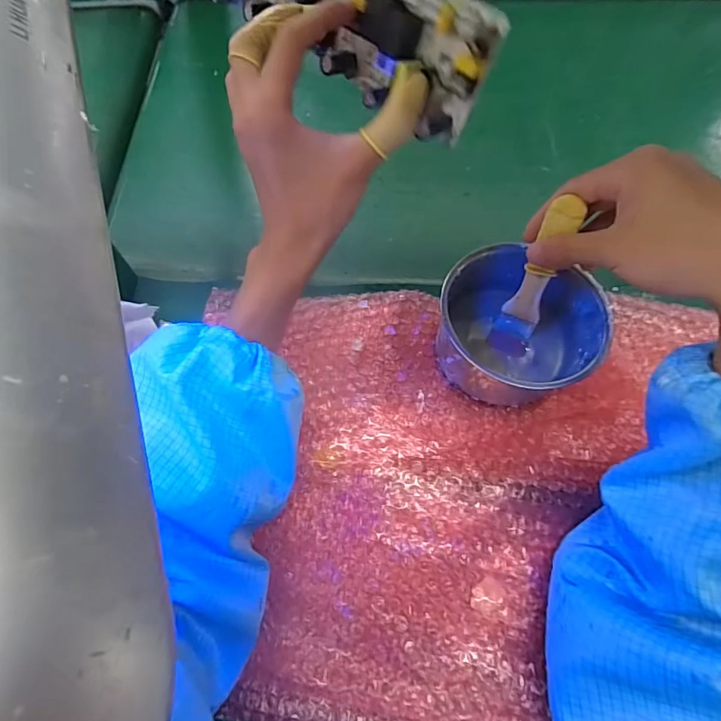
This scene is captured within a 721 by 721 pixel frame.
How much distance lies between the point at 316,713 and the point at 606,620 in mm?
193

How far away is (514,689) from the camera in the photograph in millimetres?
303

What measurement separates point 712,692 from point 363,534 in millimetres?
195

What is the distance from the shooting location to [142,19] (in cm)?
63.2

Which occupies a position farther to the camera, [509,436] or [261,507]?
[509,436]

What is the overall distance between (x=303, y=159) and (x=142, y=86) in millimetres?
511

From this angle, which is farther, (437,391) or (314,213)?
(437,391)

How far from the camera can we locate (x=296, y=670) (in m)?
0.302

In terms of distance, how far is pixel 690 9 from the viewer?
685mm

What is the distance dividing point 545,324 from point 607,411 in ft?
0.282

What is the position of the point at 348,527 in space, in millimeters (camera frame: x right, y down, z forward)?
(-12, 125, 330)

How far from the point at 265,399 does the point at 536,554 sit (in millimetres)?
230

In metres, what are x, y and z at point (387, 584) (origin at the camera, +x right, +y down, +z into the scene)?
(0.016, 0.157, 0.315)

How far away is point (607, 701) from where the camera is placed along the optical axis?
263 mm

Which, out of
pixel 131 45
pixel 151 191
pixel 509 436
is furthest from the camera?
pixel 131 45

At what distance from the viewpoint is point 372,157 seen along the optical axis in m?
0.247

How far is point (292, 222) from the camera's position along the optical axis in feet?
0.863

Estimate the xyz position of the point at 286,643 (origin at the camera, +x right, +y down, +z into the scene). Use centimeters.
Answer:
(-5.4, 19.8, 30.7)

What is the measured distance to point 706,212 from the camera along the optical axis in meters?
0.225

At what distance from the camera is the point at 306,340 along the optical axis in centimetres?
37.5

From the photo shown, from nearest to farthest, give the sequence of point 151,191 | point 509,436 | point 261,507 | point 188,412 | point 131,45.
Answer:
point 188,412
point 261,507
point 509,436
point 151,191
point 131,45

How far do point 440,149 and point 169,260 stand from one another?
1.069 feet

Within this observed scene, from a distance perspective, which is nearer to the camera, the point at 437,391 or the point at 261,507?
the point at 261,507
